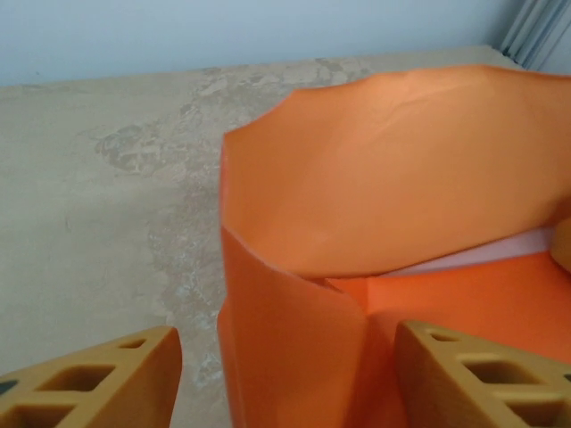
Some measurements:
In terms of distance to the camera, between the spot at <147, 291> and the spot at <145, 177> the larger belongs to the spot at <145, 177>.
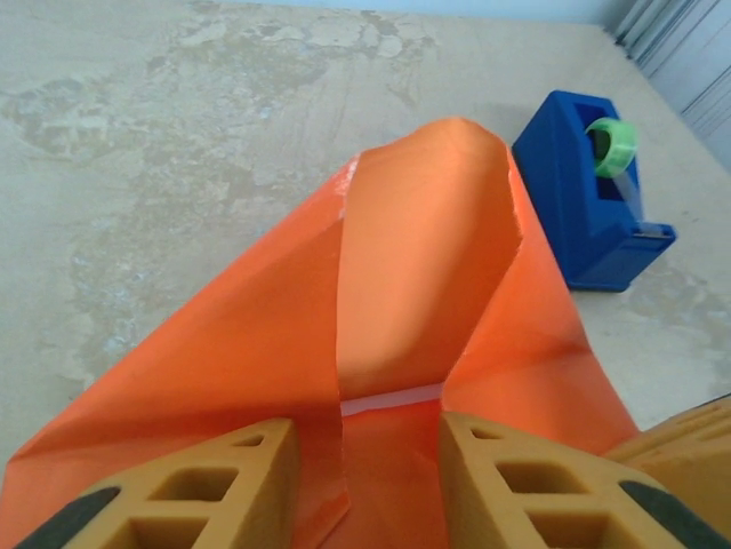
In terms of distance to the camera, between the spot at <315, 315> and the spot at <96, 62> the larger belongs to the spot at <96, 62>.
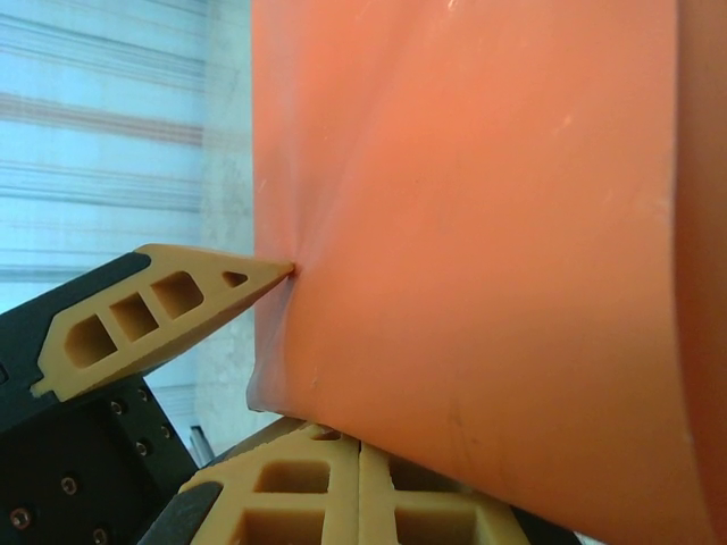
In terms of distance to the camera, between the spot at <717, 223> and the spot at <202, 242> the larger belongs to the spot at <202, 242>.
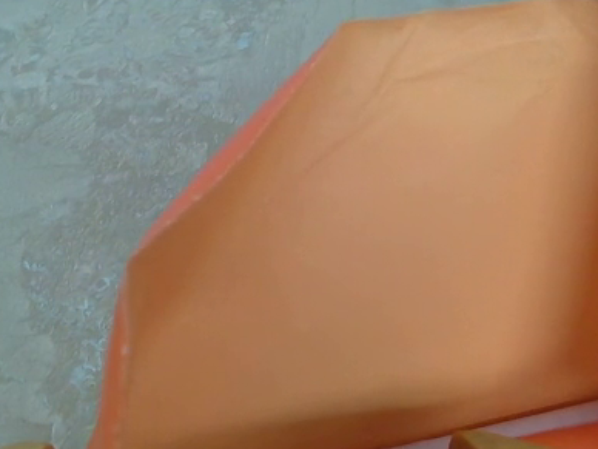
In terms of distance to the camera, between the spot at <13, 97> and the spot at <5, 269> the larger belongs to the spot at <13, 97>.
